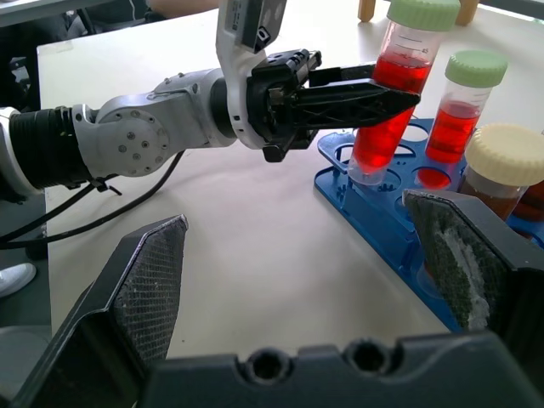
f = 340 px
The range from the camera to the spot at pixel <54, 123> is 23.1 centimetres.
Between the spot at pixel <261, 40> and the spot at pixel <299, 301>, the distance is 16.9 centimetres.
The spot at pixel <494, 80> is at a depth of 20.5 centimetres.
